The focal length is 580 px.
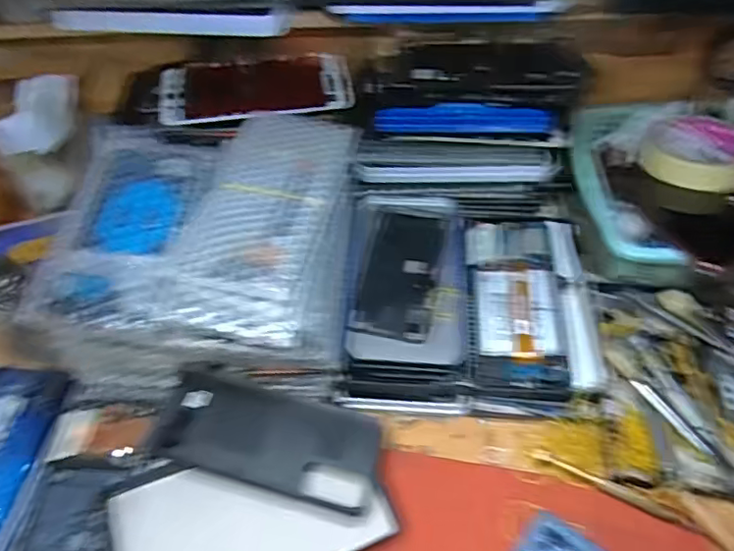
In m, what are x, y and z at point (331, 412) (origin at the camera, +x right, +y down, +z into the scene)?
(-0.025, 0.095, 0.408)

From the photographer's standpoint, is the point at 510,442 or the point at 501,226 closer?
the point at 510,442

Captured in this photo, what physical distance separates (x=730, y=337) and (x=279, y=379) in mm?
347

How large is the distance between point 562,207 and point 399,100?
0.194m

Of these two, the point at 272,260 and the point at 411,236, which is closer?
the point at 272,260

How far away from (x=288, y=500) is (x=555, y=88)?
366 millimetres

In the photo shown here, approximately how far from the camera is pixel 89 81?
20.55 inches

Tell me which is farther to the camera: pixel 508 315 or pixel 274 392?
pixel 508 315

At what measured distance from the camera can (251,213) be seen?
390 millimetres

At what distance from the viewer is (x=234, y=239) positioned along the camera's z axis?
0.375m

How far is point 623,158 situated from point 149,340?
445 millimetres

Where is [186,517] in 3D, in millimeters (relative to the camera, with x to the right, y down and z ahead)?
(-116, 155, 374)

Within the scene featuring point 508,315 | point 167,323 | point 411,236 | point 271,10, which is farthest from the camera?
point 411,236

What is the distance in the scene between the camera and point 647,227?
47.1 cm

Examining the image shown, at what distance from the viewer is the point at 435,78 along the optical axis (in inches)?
18.28

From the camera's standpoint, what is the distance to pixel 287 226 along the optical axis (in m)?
0.384

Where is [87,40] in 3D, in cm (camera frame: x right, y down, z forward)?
(-23.4, -19.6, 47.7)

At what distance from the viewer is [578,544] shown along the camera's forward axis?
1.243ft

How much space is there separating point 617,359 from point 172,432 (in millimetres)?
337

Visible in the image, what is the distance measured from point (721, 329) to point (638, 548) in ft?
0.615

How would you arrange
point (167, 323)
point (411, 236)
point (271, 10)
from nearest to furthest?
point (167, 323)
point (271, 10)
point (411, 236)

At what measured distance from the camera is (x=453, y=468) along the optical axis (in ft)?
1.389

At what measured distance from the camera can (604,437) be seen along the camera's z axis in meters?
0.422
